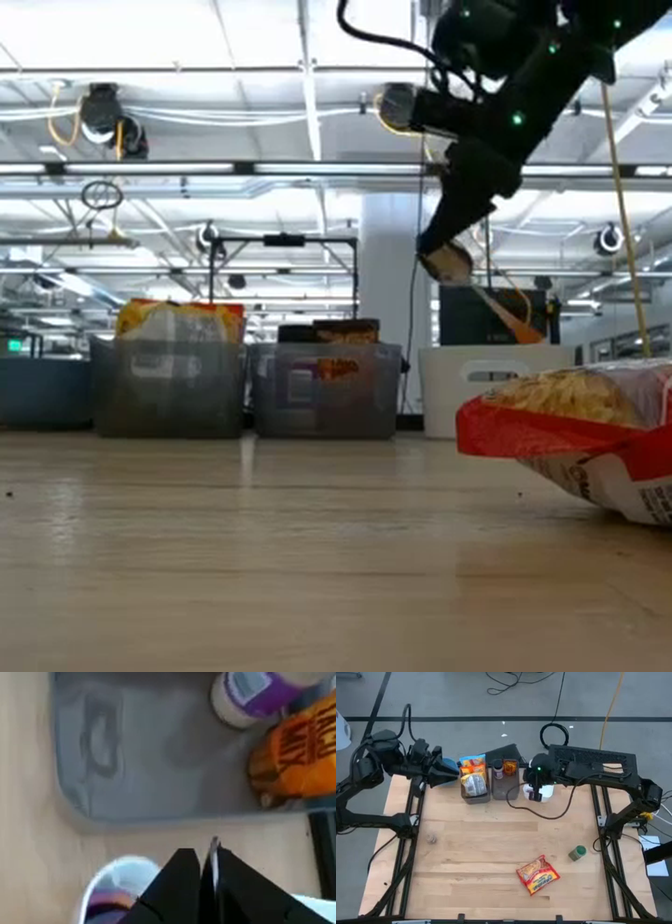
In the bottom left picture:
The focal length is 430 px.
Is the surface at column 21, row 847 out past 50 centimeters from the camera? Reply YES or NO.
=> NO
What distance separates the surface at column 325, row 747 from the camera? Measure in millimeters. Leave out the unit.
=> 245
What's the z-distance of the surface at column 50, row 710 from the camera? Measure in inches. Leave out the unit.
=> 10.6
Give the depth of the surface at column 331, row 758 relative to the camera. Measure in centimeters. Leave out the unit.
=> 24.0
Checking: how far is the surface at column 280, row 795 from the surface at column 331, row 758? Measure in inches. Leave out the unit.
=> 2.1
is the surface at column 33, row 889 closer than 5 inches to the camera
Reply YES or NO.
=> NO
